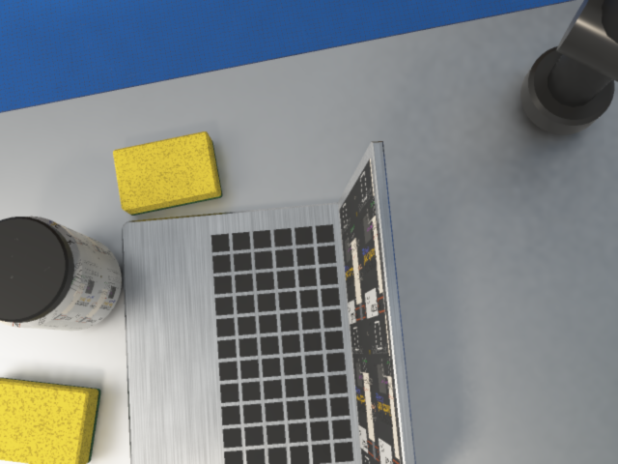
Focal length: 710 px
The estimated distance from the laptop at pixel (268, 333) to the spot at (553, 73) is 33.5 centimetres.
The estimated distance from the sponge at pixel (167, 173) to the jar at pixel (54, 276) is 15.2 centimetres.
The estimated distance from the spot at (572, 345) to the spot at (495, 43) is 28.9 centimetres.
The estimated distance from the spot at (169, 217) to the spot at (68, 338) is 14.4 centimetres.
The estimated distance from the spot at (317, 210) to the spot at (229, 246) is 8.6 centimetres.
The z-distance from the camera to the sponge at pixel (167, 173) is 63.5 centimetres.
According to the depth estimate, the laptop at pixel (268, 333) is 62.5 centimetres from the camera.
